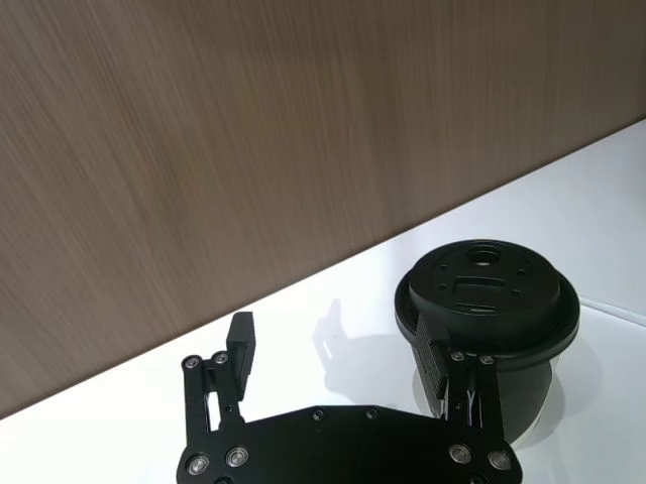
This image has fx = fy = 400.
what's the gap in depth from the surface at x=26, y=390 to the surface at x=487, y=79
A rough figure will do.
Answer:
0.09 m
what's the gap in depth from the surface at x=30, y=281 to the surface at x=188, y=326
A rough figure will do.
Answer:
0.08 m
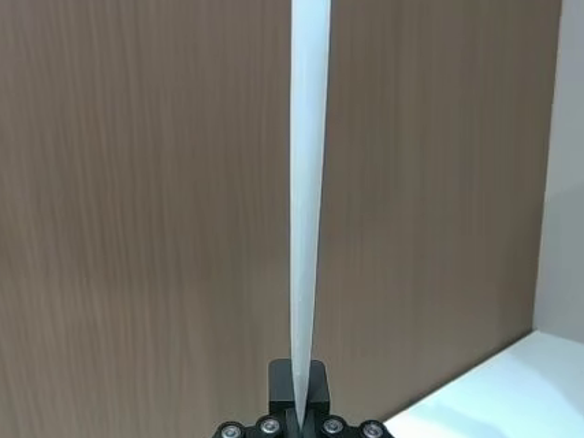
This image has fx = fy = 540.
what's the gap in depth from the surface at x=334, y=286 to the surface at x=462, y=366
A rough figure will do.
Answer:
0.18 m
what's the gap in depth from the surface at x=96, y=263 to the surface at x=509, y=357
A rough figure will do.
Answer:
0.36 m
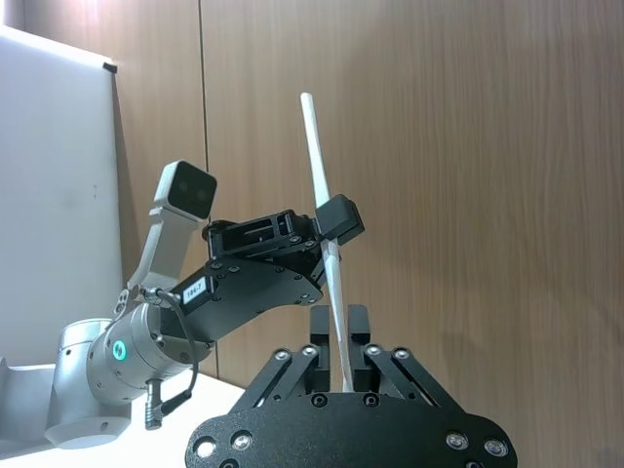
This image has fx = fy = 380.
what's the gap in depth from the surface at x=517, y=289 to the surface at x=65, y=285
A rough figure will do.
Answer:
0.44 m
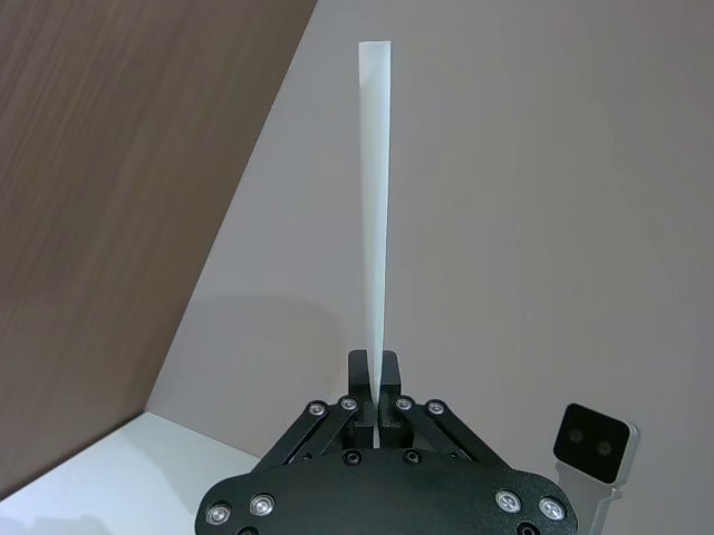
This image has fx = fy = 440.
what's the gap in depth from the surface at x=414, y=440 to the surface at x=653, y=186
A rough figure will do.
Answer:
0.36 m
